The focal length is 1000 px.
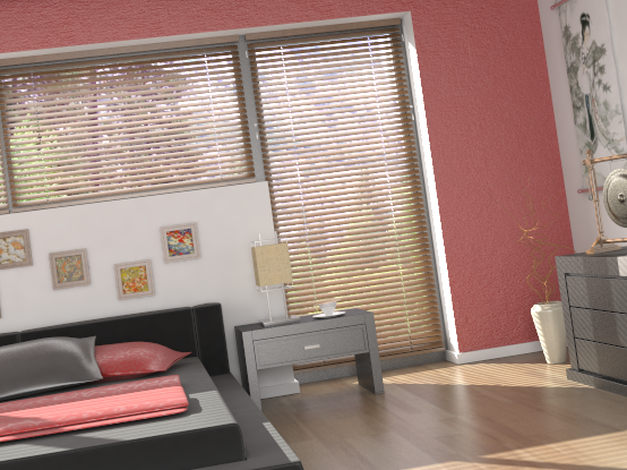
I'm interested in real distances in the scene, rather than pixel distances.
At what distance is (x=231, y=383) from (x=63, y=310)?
3.53 feet

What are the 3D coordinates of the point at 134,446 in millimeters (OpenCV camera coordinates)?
(-579, 681, 3256)

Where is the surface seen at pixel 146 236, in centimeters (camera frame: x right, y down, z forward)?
(-92, 1, 554)

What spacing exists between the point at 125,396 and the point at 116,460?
0.64 m

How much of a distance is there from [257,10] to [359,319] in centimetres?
189

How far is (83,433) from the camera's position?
3.50m

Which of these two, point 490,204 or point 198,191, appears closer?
point 198,191

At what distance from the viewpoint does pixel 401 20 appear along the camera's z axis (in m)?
6.13

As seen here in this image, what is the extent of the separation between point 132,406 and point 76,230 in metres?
2.03

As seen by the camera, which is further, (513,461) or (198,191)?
(198,191)

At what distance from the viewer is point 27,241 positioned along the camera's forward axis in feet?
17.8

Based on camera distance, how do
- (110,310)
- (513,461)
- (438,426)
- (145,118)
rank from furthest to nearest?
(145,118) > (110,310) > (438,426) > (513,461)

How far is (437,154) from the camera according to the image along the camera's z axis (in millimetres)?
5944

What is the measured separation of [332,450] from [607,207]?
5.84ft

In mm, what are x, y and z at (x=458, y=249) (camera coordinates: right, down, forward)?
(856, 85, 5958)

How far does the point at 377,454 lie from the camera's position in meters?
3.96

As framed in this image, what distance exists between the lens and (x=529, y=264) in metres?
6.03

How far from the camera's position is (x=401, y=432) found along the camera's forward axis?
431 cm

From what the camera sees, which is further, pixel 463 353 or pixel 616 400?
pixel 463 353

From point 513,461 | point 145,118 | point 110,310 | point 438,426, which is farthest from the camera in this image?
point 145,118

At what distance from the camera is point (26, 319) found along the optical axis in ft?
17.8

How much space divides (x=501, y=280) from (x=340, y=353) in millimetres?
1272

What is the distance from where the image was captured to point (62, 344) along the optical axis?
4.79 metres
